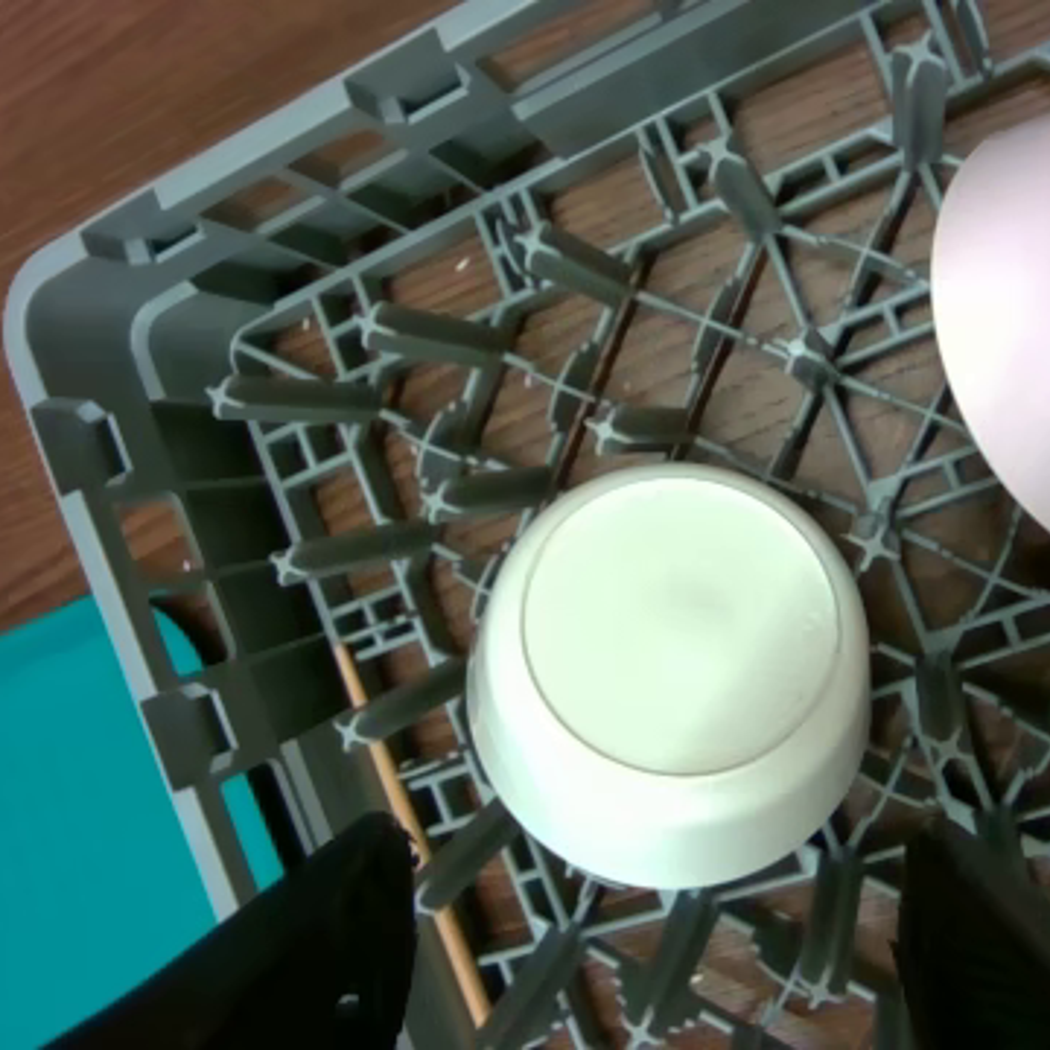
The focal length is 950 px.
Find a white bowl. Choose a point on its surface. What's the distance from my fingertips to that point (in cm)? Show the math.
Where the fingertips would meet: pixel (651, 868), depth ≈ 9.5 cm
White bowl: pixel (672, 646), depth ≈ 23.6 cm
Ahead = object depth − fingertip depth = 23.6 − 9.5 = 14.1 cm
Right of the fingertips ≈ 0.5 cm
Down from the fingertips ≈ -0.4 cm
Straight-line distance = √(ahead² + right² + down²) = √(14.1² + 0.5² + (-0.4)²) = 14.1 cm
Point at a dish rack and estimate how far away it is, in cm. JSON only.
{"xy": [541, 263], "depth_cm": 25.0}
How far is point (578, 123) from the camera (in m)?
0.30
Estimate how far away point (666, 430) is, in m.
0.28
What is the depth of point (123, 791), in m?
0.41
